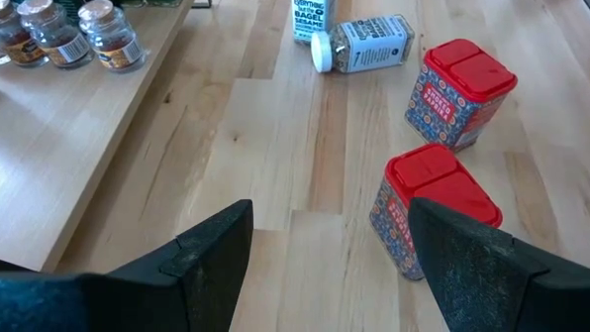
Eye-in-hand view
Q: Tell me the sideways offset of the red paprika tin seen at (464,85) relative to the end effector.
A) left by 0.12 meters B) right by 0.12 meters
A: B
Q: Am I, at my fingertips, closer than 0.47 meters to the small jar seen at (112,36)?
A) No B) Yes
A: B
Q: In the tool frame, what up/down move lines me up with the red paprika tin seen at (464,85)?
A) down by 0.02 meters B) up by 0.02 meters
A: B
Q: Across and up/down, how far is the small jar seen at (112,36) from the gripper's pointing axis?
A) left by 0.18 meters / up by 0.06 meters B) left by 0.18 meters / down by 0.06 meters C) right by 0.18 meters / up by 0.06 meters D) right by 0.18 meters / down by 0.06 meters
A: A
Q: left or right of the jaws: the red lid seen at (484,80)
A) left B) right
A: B
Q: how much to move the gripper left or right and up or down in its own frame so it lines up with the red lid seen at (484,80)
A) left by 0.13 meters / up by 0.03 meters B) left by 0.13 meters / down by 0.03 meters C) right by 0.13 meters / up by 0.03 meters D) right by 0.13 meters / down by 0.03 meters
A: C
